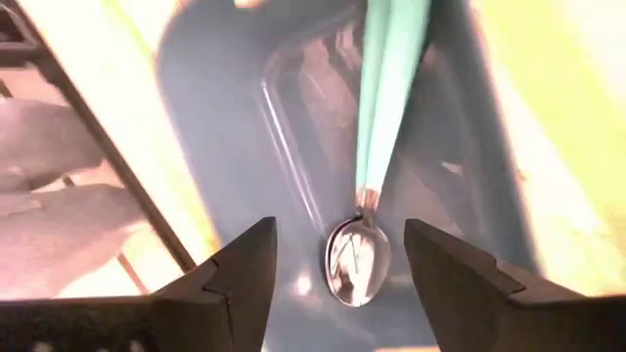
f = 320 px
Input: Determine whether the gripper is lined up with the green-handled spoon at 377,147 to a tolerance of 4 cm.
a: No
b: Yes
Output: b: Yes
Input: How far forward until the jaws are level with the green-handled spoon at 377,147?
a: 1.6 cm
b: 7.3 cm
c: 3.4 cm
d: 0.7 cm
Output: b: 7.3 cm
